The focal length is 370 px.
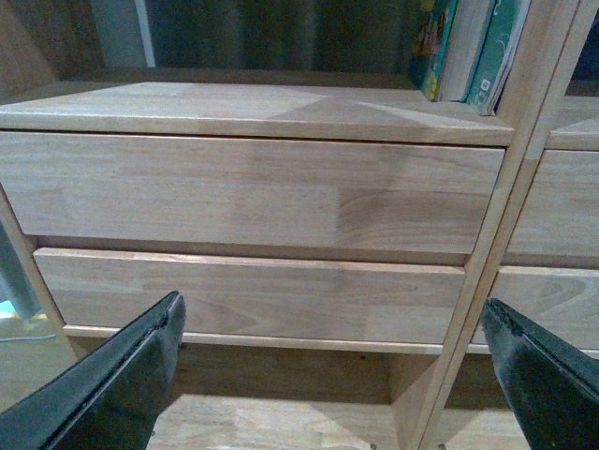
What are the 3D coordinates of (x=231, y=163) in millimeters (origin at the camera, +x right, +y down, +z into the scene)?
(-72, -71, 399)

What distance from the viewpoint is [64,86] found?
503mm

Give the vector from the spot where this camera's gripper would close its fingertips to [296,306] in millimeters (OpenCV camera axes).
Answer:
(-13, 82, 403)

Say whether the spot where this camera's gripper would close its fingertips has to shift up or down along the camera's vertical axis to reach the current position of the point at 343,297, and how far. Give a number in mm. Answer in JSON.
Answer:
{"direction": "down", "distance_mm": 68}

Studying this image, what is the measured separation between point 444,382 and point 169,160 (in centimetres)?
52.4

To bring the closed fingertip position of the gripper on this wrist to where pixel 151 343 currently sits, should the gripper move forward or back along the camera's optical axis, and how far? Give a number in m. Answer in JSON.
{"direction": "back", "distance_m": 0.021}

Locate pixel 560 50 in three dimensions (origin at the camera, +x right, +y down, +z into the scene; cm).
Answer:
(22.9, -15.7, 32.4)

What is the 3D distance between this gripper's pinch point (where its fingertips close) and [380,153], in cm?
30.6

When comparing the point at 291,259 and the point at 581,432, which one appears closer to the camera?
the point at 581,432

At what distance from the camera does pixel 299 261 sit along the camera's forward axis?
1.552ft

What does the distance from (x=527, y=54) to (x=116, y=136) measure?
0.416 meters

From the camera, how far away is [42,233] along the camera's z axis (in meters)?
0.473

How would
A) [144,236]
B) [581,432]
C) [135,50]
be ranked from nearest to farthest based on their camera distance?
1. [581,432]
2. [144,236]
3. [135,50]

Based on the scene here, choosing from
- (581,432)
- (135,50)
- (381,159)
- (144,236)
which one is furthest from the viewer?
(135,50)

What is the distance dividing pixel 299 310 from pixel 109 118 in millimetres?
324

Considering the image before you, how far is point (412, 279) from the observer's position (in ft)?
1.539

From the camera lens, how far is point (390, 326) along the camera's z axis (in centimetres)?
51.7

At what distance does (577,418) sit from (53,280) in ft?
1.951

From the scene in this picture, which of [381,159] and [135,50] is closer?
[381,159]

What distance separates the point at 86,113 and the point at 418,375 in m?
0.642

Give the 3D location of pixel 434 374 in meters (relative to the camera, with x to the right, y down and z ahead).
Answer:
(0.214, 0.227, 0.584)

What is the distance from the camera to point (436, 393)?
60.9 cm

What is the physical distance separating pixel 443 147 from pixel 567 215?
17.2 cm

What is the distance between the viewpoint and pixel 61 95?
0.460 metres

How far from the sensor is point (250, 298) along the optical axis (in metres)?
0.504

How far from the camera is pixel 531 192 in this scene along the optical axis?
399mm

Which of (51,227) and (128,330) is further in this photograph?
(51,227)
